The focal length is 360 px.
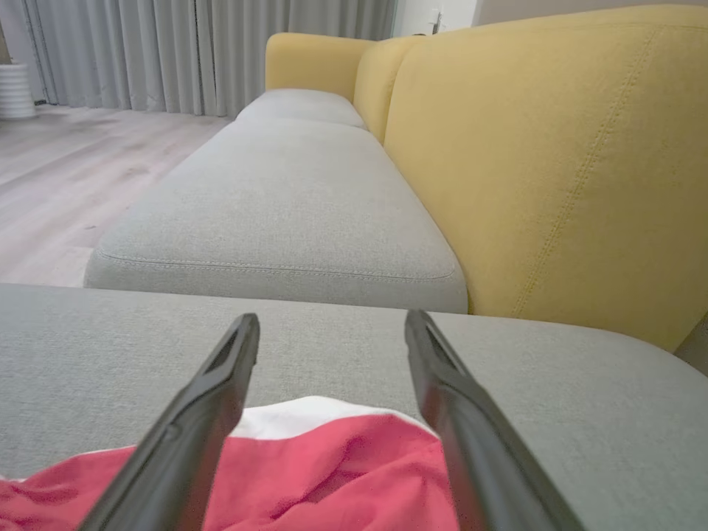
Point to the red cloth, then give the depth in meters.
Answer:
[326, 479], 0.174 meters

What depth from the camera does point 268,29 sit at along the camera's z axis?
9.814 feet

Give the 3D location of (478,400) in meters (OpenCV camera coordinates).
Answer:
(0.026, 0.028, 0.075)

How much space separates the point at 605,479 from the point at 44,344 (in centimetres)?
39.7

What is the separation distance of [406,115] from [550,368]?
95.4 cm

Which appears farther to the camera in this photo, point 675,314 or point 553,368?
point 675,314

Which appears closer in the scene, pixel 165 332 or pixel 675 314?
pixel 165 332

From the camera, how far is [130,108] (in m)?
3.111

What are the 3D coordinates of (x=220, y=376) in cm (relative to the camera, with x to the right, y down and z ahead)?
(-3.0, 2.5, 7.9)

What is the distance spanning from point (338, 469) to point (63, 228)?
1427 mm

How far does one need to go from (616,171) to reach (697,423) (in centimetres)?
25.3

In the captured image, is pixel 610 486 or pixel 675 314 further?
pixel 675 314

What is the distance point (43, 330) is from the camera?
10.41 inches

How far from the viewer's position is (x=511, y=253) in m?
0.504

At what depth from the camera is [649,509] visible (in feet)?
0.683

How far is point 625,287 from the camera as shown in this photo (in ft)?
1.546

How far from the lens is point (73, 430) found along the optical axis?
191mm

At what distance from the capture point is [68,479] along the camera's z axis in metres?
0.139
